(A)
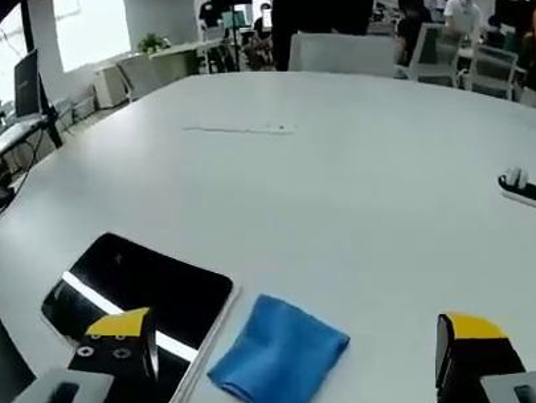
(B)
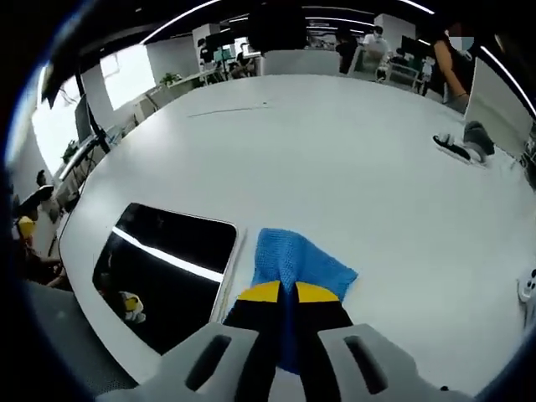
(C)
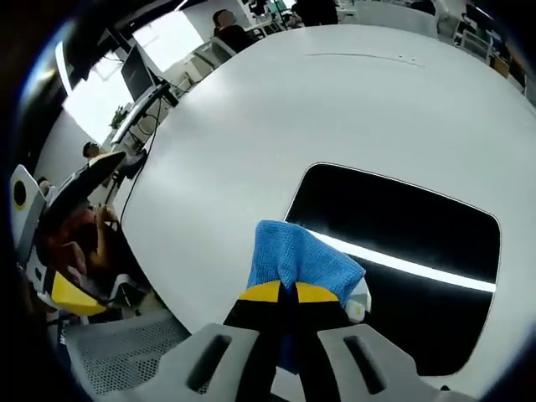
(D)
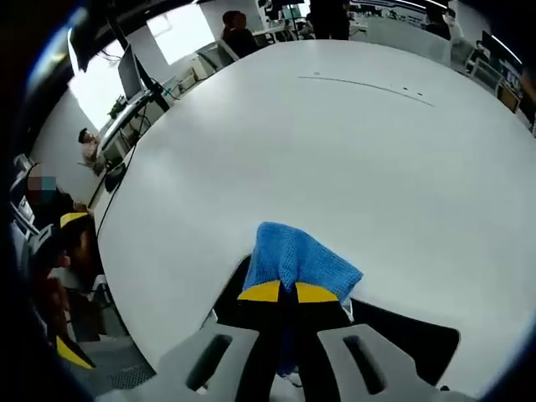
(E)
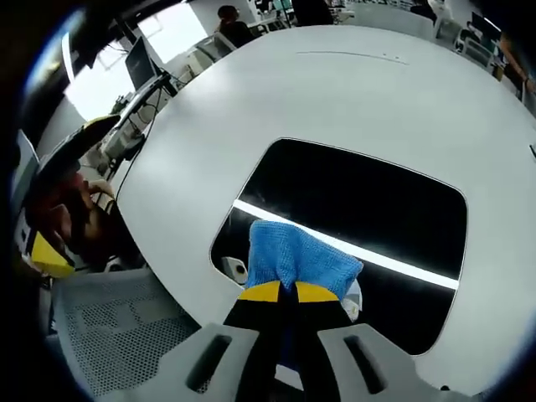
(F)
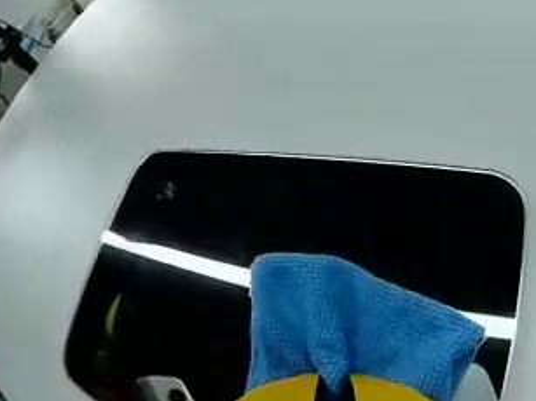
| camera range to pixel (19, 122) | 0.485 meters. |
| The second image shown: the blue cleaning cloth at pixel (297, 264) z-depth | 0.117 meters. |
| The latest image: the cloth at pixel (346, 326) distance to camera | 0.114 meters. |
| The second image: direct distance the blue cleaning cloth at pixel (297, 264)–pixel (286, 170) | 0.146 meters. |
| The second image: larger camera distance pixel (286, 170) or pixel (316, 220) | Pixel (286, 170). |
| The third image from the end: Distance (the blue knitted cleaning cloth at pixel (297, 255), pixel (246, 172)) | 0.126 meters. |
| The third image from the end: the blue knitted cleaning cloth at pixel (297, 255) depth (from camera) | 0.120 meters. |
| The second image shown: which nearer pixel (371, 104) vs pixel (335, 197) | Pixel (335, 197). |
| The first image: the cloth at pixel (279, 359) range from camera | 0.195 meters. |
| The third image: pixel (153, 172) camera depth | 0.322 meters. |
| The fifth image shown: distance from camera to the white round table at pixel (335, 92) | 0.225 meters. |
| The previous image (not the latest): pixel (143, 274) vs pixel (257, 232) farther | Pixel (143, 274). |
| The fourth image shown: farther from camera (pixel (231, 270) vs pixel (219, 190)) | Pixel (219, 190). |
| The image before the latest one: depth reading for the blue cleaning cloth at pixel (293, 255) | 0.119 meters. |
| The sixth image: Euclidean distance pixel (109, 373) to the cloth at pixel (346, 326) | 0.139 meters. |
